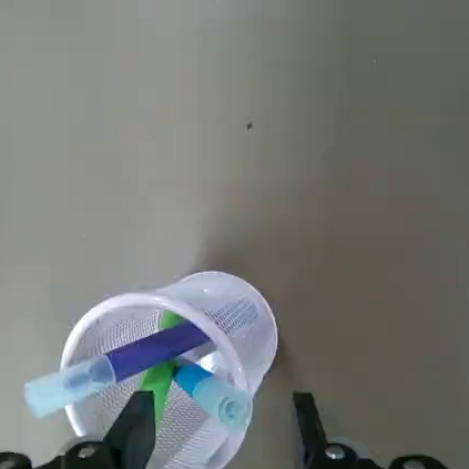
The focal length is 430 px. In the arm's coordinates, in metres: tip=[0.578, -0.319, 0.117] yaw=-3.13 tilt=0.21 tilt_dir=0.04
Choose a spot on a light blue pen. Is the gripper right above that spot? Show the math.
Light blue pen: pixel (212, 395)
Going straight down, the gripper lands at: (239, 386)
Offset right in the picture ≈ -0.012 m
Offset up in the picture ≈ -0.005 m
Picture right, in the arm's axes = (cos(yaw), sin(yaw)) = (cos(-3.13), sin(-3.13)) = (-1.000, -0.012)
Picture up, in the arm's axes = (-sin(yaw), cos(yaw)) = (0.012, -1.000)
Move = offset right × picture right + offset up × picture up = -0.012 × (-1.000, -0.012) + (-0.005) × (0.012, -1.000) = (0.012, 0.005) m
Target = tip + move = (0.578, -0.319) + (0.012, 0.005) = (0.590, -0.314) m
Length of the move = √(0.012² + 0.005²) = 0.013 m
Lined up (within 0.02 m)? 0.013 < 0.02, so yes
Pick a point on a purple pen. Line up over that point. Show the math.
Purple pen: pixel (130, 359)
Going straight down, the gripper lands at: (239, 386)
Offset right in the picture ≈ -0.057 m
Offset up in the picture ≈ 0.003 m
Picture right, in the arm's axes = (cos(yaw), sin(yaw)) = (cos(-3.13), sin(-3.13)) = (-1.000, -0.012)
Picture up, in the arm's axes = (-sin(yaw), cos(yaw)) = (0.012, -1.000)
Move = offset right × picture right + offset up × picture up = -0.057 × (-1.000, -0.012) + 0.003 × (0.012, -1.000) = (0.057, -0.002) m
Target = tip + move = (0.578, -0.319) + (0.057, -0.002) = (0.635, -0.321) m
Length of the move = √(0.057² + (-0.002)²) = 0.057 m
Lined up before moving (within 0.02 m)? 0.057 ≥ 0.02, so no
